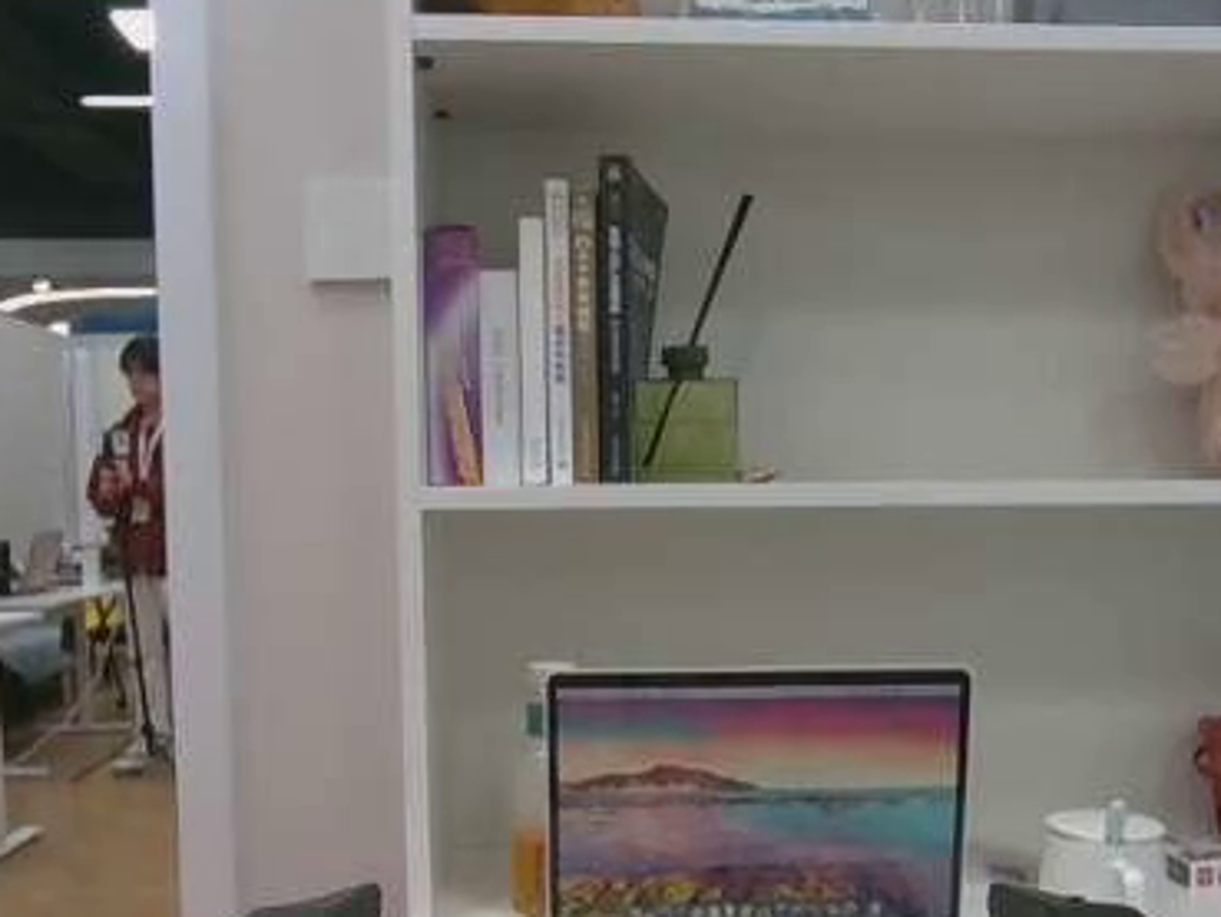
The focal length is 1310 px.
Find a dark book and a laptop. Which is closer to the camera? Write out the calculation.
Dark book: at (633, 213), depth ≈ 104.5 cm
Laptop: at (759, 825), depth ≈ 92.9 cm
Compare the depths: 92.9 < 104.5
Closer: laptop
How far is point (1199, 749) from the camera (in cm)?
125.3
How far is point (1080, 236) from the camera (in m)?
1.229
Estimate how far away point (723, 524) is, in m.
1.223
